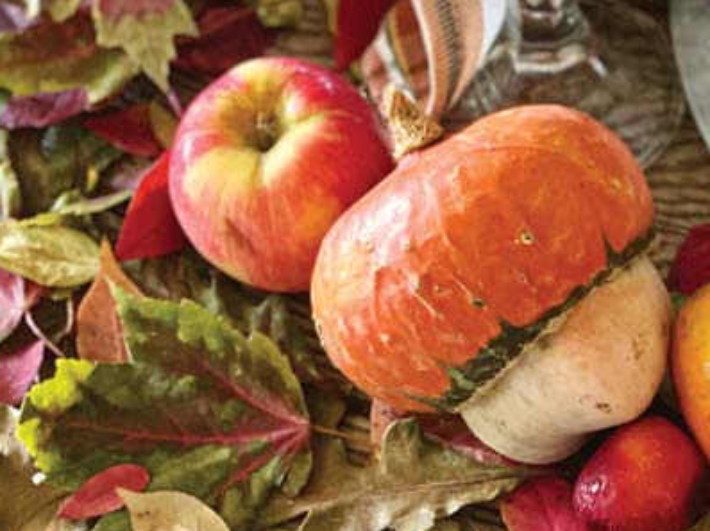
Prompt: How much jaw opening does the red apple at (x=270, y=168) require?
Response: ~2.5 inches

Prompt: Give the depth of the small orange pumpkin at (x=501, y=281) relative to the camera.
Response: ~30.4 inches

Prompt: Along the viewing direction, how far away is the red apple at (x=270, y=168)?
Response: ~32.9 inches

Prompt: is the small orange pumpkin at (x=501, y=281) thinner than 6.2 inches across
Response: yes

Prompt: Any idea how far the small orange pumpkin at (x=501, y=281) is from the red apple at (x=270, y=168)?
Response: ~3.9 inches

